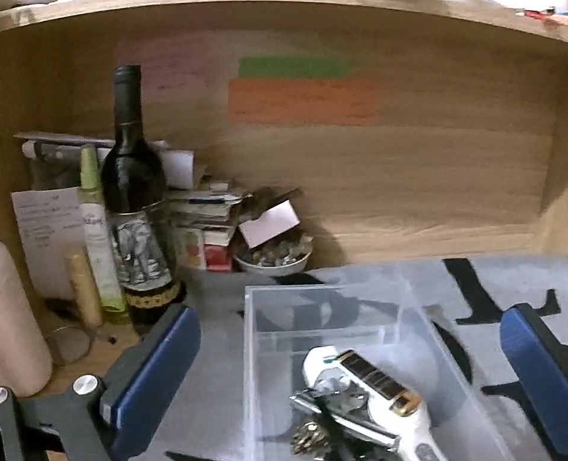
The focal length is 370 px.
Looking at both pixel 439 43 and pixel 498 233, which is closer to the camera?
pixel 439 43

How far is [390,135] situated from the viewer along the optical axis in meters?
0.498

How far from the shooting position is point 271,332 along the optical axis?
372 mm

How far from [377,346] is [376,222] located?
0.231m

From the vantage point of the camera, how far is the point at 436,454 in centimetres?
22.6

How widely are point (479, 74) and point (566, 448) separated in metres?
0.537

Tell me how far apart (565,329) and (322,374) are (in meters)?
0.323

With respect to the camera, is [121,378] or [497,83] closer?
[121,378]

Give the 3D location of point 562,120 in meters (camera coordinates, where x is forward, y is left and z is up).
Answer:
(0.452, -0.452, 0.178)

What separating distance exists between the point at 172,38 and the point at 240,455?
492 millimetres

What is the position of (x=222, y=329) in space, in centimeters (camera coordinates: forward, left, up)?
(40.3, 7.2, -11.1)

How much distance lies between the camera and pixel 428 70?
17.87 inches

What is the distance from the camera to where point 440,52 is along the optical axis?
439 mm

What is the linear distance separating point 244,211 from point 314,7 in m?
0.272

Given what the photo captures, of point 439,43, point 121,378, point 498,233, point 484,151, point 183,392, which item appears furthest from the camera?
point 498,233

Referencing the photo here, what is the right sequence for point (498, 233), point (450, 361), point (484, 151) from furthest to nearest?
point (498, 233)
point (484, 151)
point (450, 361)

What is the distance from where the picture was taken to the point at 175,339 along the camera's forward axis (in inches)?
3.86

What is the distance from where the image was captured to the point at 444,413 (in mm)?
255

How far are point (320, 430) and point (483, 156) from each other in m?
0.468

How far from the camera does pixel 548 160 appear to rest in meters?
0.501

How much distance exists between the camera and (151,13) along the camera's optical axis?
28.0 centimetres

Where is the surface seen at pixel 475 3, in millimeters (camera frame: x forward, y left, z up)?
(230, -153, 190)

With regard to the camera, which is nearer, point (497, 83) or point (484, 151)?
point (497, 83)
